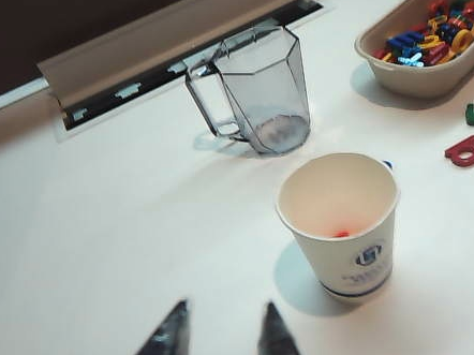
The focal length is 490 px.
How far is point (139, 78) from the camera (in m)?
0.655
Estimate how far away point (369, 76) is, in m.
0.526
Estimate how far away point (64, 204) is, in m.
0.489
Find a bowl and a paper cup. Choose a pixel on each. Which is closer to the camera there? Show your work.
Bowl: pixel (415, 82), depth ≈ 45.1 cm
Paper cup: pixel (336, 203), depth ≈ 34.8 cm
Compare the depths: 34.8 < 45.1
Closer to the camera: paper cup
